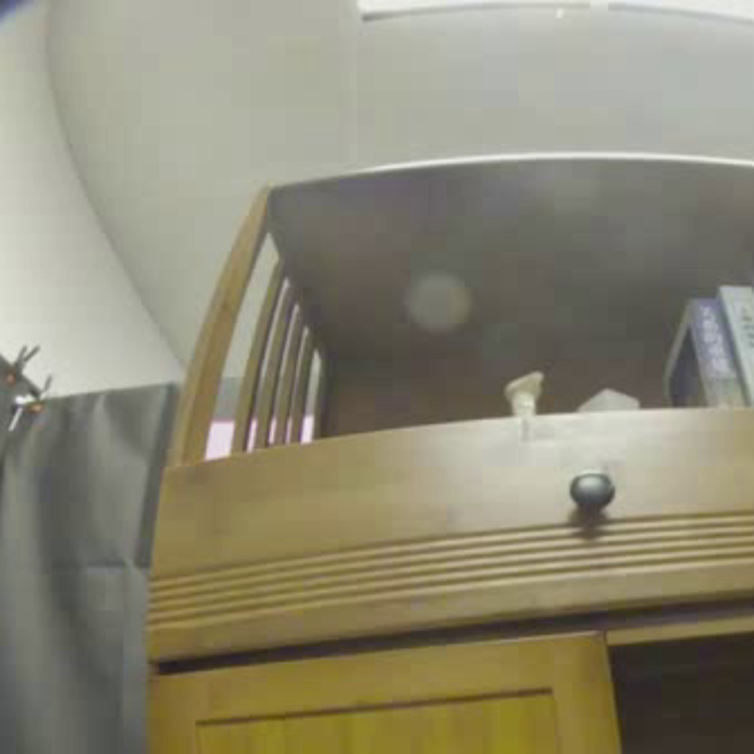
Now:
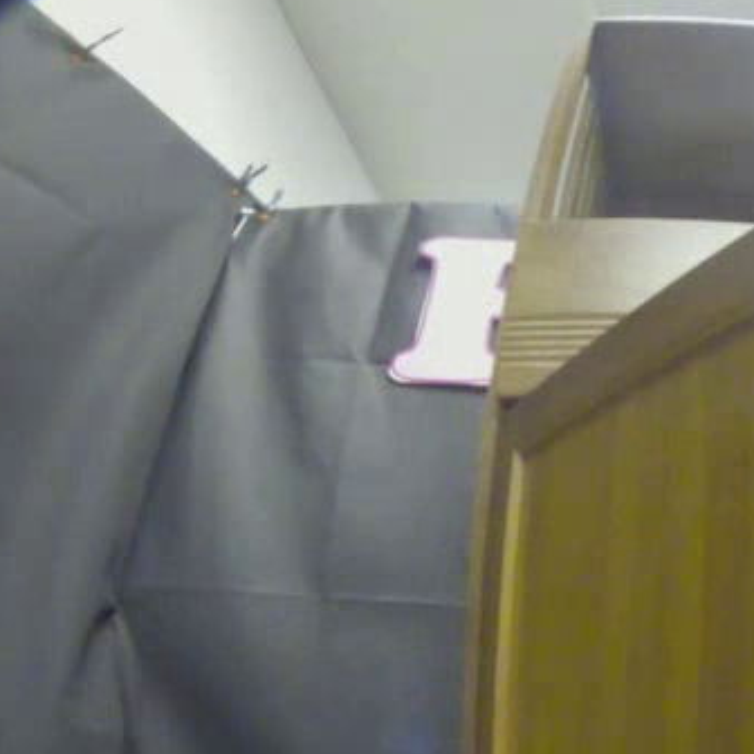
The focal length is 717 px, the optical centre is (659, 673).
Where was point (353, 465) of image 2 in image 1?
[132, 675]
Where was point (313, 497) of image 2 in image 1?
[99, 702]
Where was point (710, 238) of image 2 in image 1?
[306, 457]
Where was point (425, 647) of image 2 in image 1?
out of view
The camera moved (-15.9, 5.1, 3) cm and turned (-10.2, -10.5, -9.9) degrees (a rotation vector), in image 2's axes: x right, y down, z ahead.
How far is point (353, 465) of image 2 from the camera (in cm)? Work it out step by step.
In image 1: (132, 675)
Lens distortion: too large to triangulate
Depth: about 99.5 cm
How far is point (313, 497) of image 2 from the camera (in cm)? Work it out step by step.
In image 1: (99, 702)
Lens distortion: too large to triangulate
Depth: about 97.0 cm
